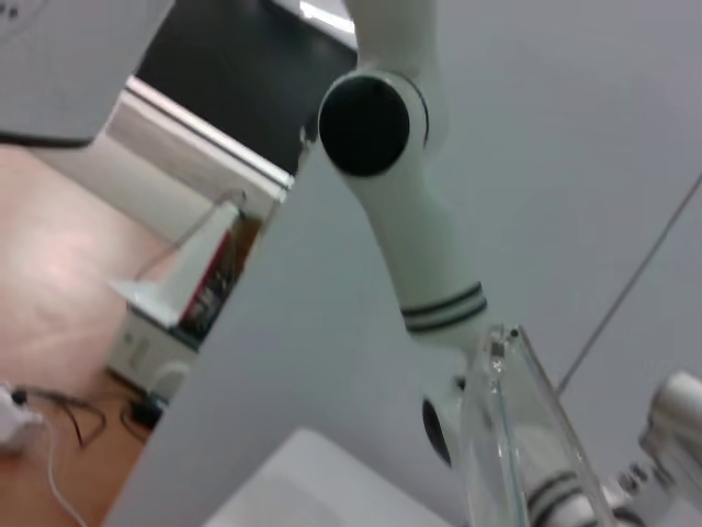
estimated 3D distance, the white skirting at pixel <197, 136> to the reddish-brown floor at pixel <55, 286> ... 316 centimeters
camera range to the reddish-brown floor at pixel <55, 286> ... 243 centimeters
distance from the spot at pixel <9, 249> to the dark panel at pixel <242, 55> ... 326 centimeters
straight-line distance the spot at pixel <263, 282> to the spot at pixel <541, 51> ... 40 centimeters
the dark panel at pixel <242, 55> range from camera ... 528 centimeters
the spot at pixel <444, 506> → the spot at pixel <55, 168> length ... 346 centimeters
